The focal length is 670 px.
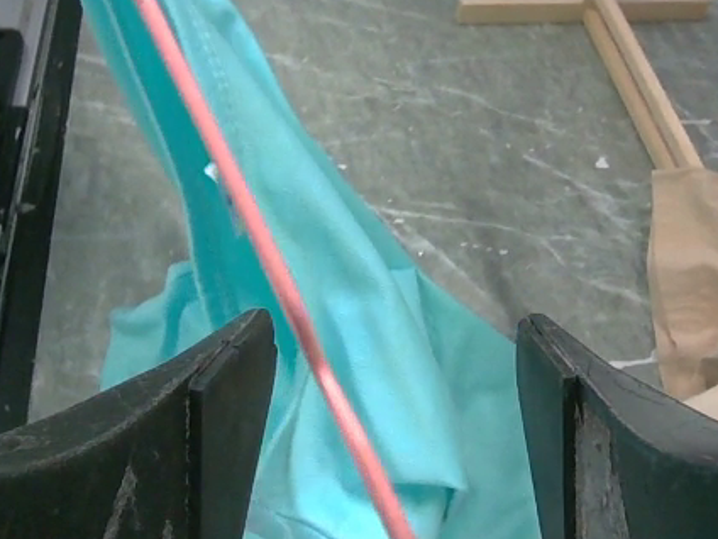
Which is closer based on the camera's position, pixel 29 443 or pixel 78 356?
pixel 29 443

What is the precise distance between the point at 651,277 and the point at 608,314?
0.140ft

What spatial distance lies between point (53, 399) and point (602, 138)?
46.7cm

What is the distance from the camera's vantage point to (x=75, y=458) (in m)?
0.064

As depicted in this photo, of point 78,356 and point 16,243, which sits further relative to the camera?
point 16,243

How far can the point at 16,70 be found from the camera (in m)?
0.560

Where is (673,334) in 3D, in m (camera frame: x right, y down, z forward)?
(0.223, 0.047, 0.456)

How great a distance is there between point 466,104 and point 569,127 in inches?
3.71

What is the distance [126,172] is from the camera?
52.0 centimetres

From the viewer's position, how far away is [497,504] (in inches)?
14.20

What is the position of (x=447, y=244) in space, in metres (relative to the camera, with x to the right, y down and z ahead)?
(0.068, -0.019, 0.501)

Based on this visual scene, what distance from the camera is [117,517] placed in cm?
7.4

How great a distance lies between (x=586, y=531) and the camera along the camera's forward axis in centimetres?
9.3

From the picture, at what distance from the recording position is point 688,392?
43.5cm

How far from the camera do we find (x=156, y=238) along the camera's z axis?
1.611ft

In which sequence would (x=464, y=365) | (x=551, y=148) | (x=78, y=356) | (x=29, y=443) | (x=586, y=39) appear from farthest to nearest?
1. (x=586, y=39)
2. (x=551, y=148)
3. (x=78, y=356)
4. (x=464, y=365)
5. (x=29, y=443)

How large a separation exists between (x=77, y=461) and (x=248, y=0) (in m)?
0.635

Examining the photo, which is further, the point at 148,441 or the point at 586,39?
the point at 586,39

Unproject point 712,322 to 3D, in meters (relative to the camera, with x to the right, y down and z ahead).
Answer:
(0.250, 0.038, 0.450)

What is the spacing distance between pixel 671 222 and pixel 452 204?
16.9 cm

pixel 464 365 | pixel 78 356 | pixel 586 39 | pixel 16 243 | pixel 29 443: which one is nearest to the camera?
pixel 29 443

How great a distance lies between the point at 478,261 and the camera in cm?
49.5

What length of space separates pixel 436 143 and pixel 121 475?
0.504m
